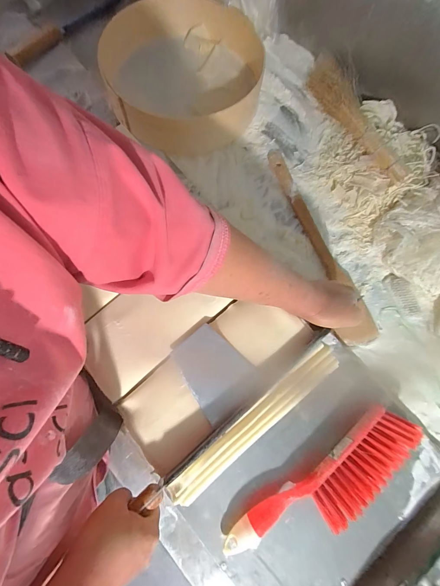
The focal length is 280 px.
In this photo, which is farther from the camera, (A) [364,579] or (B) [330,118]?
(B) [330,118]

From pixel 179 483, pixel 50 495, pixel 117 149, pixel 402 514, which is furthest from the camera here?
pixel 402 514

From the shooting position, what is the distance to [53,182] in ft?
0.469

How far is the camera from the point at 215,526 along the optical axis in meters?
0.396

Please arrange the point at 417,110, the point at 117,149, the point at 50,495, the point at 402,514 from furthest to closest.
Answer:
the point at 417,110 → the point at 402,514 → the point at 50,495 → the point at 117,149

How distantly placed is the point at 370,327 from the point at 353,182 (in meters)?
0.273

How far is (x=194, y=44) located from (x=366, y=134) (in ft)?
1.332

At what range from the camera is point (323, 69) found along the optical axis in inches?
21.91

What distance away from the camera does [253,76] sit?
60.1cm

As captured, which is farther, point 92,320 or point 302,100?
point 302,100

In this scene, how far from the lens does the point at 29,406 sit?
0.447ft

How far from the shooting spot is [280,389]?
1.128 feet

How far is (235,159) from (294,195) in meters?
0.135

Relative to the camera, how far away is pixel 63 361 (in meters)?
0.164

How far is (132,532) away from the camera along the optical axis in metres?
0.275

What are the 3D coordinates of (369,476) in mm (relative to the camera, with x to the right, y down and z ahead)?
(202, 249, 382)

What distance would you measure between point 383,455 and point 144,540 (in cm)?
32.1

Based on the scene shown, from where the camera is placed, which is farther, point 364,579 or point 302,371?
point 364,579

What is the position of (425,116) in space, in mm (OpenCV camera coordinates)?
(384, -330, 526)

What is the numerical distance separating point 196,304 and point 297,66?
58.8 centimetres

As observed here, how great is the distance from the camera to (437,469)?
0.428m

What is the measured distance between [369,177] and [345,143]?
9.6cm

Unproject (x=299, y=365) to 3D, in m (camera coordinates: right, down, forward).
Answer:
(0.099, 0.090, 0.351)
